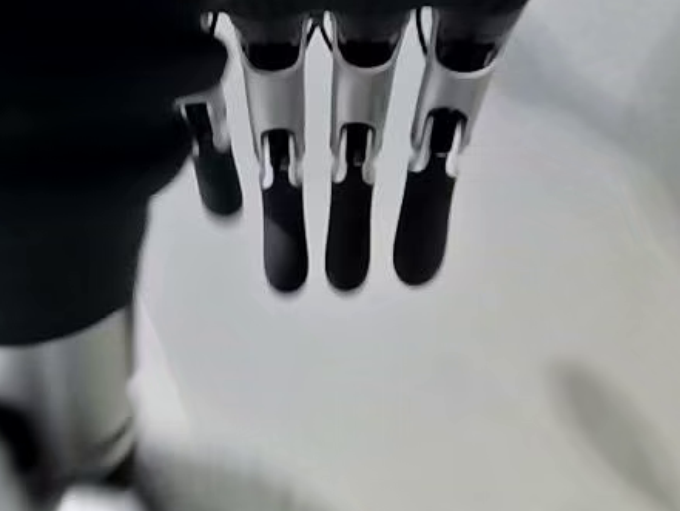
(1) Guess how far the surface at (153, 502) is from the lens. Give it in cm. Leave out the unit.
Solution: 14.3
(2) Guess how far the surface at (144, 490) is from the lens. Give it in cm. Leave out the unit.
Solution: 14.4
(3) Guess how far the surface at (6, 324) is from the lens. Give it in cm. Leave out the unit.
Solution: 9.7
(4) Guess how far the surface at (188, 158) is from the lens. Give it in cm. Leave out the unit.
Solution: 8.9
